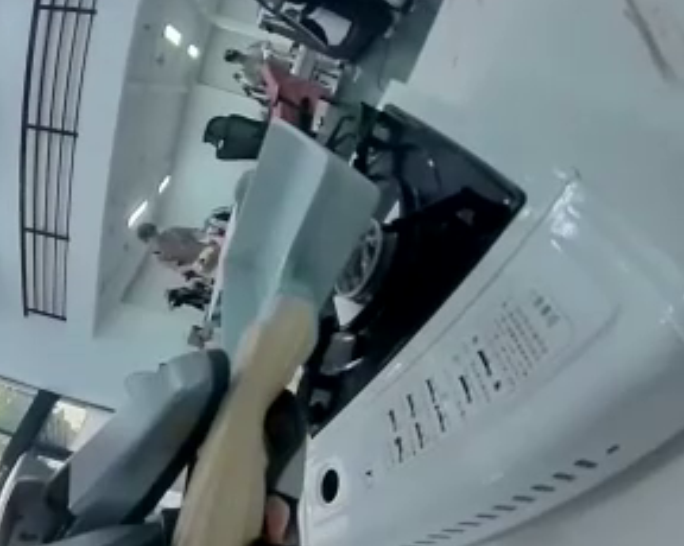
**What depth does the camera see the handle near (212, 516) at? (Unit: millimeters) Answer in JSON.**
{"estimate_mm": 75}

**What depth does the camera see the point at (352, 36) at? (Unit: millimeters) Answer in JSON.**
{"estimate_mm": 3116}

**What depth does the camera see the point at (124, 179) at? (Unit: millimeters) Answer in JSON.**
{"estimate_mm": 4423}

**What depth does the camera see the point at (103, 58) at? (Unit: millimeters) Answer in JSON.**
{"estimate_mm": 3406}

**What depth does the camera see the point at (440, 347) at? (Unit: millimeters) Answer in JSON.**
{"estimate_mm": 191}

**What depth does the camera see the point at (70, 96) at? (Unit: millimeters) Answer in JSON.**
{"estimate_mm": 3457}

